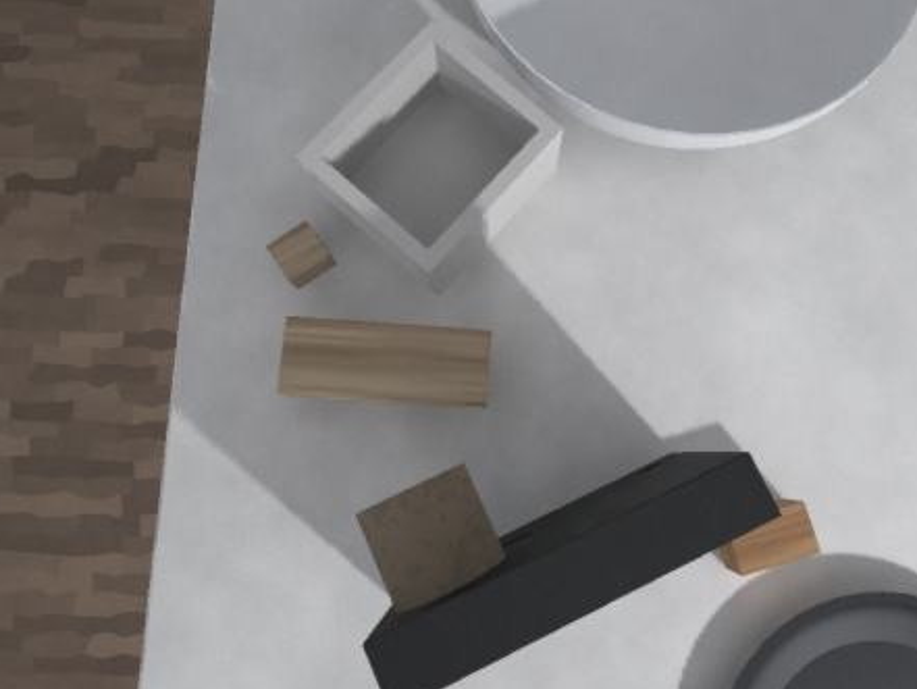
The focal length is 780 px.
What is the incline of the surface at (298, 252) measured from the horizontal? 0°
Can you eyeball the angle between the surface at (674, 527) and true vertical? 90°
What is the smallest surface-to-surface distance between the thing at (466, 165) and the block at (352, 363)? 1.6cm
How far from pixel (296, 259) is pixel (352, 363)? 5.1cm
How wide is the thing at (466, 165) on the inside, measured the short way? 5.7cm
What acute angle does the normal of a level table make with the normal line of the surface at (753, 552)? 0°
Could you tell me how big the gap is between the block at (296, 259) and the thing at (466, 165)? 1.4cm
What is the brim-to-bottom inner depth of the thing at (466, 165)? 3.9cm
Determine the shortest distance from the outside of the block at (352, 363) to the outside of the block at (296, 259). 1.5cm
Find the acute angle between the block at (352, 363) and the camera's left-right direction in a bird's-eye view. 4°
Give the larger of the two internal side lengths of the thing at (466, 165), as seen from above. 6.5cm
